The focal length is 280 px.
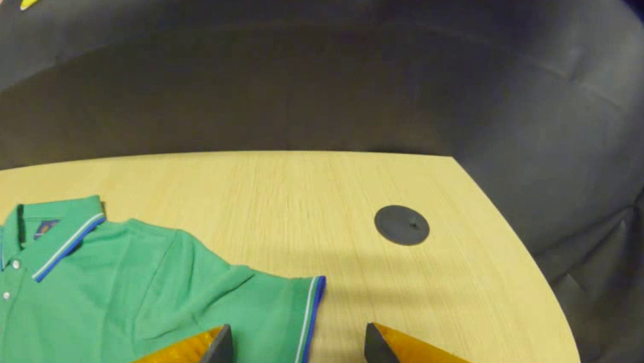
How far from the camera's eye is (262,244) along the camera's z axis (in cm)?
20.5

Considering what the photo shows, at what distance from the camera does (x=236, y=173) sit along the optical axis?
0.964 feet

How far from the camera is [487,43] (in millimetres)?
228

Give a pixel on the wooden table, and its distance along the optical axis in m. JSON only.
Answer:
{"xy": [351, 184], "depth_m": 0.292}

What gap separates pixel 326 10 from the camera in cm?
21.0

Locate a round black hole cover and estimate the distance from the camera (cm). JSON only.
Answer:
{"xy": [401, 224], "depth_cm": 23.9}

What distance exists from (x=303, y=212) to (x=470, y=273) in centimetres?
16.0

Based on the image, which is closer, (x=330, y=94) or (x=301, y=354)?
(x=301, y=354)

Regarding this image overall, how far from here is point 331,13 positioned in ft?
0.70

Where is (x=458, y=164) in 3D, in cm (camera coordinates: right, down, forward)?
(20.1, -3.2, 36.5)

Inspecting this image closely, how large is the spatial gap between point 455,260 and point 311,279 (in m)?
0.12

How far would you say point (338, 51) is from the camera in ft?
0.81

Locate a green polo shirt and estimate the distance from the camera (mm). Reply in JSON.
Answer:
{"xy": [96, 295], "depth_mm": 137}

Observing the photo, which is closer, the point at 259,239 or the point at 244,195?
the point at 259,239

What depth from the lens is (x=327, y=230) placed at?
8.87 inches

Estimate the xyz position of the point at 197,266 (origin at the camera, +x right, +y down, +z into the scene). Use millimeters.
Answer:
(-94, 71, 182)

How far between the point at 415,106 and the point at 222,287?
0.977 ft

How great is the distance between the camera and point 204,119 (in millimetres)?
295

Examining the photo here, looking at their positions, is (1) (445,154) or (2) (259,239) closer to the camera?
(2) (259,239)

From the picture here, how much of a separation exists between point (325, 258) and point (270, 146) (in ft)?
0.65
